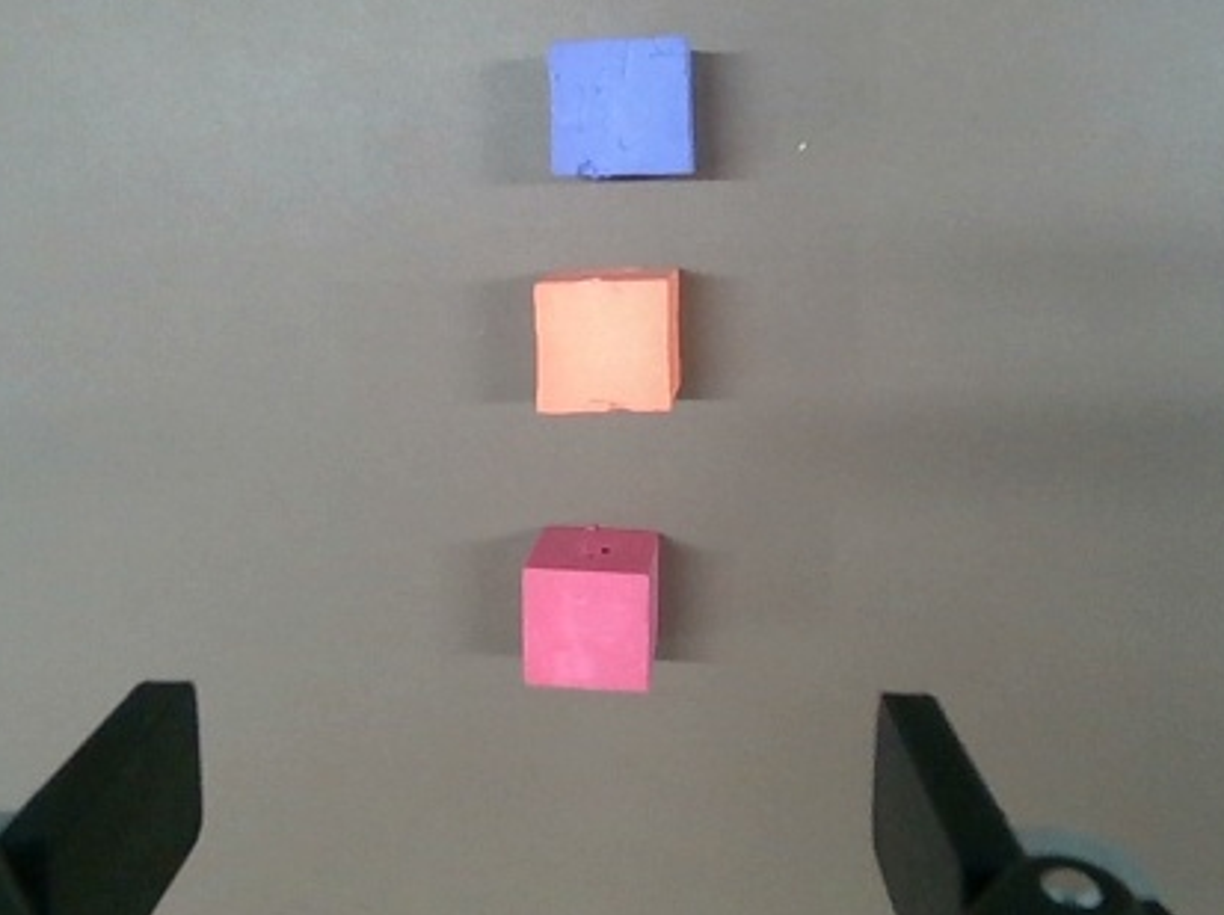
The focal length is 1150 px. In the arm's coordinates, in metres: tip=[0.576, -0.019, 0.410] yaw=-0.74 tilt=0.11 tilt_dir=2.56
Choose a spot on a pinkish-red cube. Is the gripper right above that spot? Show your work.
Pinkish-red cube: at (594, 611)
Going straight down, the gripper lands at: (676, 372)
Offset right in the picture: about -0.040 m
Offset up in the picture: about -0.112 m
Picture right, in the arm's axes = (cos(yaw), sin(yaw)) = (cos(-0.74), sin(-0.74)) = (0.738, -0.674)
Picture up, in the arm's axes = (-sin(yaw), cos(yaw)) = (0.674, 0.738)
Move = offset right * picture right + offset up * picture up = -0.040 * (0.738, -0.674) + (-0.112) * (0.674, 0.738) = (-0.105, -0.056) m
New position = tip + move = (0.576, -0.019) + (-0.105, -0.056) = (0.471, -0.075) m
Length of the move = sqrt((-0.105)^2 + (-0.056)^2) = 0.119 m
Lined up (within 0.02 m)? 0.119 >= 0.02, so no
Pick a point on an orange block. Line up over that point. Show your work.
Orange block: at (609, 344)
Going straight down, the gripper lands at: (676, 372)
Offset right in the picture: about -0.030 m
Offset up in the picture: about 0.015 m
Picture right, in the arm's axes = (cos(yaw), sin(yaw)) = (cos(-0.74), sin(-0.74)) = (0.738, -0.674)
Picture up, in the arm's axes = (-sin(yaw), cos(yaw)) = (0.674, 0.738)
Move = offset right * picture right + offset up * picture up = -0.030 * (0.738, -0.674) + 0.015 * (0.674, 0.738) = (-0.012, 0.031) m
New position = tip + move = (0.576, -0.019) + (-0.012, 0.031) = (0.564, 0.012) m
Length of the move = sqrt((-0.012)^2 + 0.031^2) = 0.033 m
Lined up to begin with (within 0.02 m)? 0.033 >= 0.02, so no
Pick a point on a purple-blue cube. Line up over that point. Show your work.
Purple-blue cube: at (623, 108)
Going straight down, the gripper lands at: (676, 372)
Offset right in the picture: about -0.021 m
Offset up in the picture: about 0.120 m
Picture right, in the arm's axes = (cos(yaw), sin(yaw)) = (cos(-0.74), sin(-0.74)) = (0.738, -0.674)
Picture up, in the arm's axes = (-sin(yaw), cos(yaw)) = (0.674, 0.738)
Move = offset right * picture right + offset up * picture up = -0.021 * (0.738, -0.674) + 0.120 * (0.674, 0.738) = (0.065, 0.103) m
New position = tip + move = (0.576, -0.019) + (0.065, 0.103) = (0.641, 0.084) m
Length of the move = sqrt(0.065^2 + 0.103^2) = 0.122 m
Lined up to begin with (within 0.02 m)? 0.122 >= 0.02, so no
